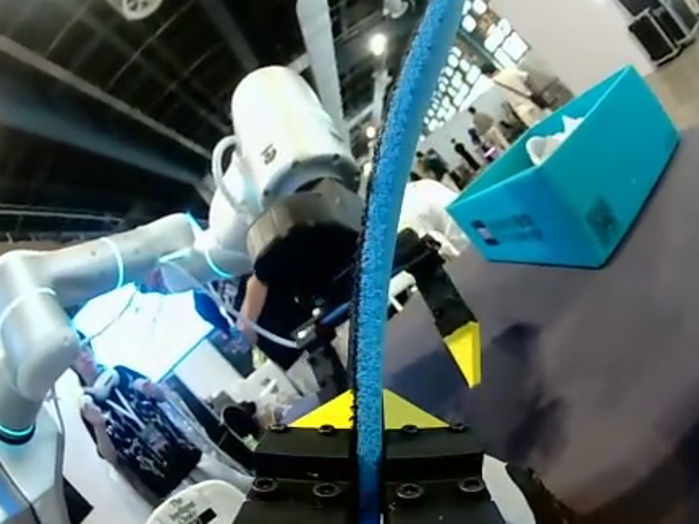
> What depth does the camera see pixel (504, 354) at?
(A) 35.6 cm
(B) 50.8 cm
A
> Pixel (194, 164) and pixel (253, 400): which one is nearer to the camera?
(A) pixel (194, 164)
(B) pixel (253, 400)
B
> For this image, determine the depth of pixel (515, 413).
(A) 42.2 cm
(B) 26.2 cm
B
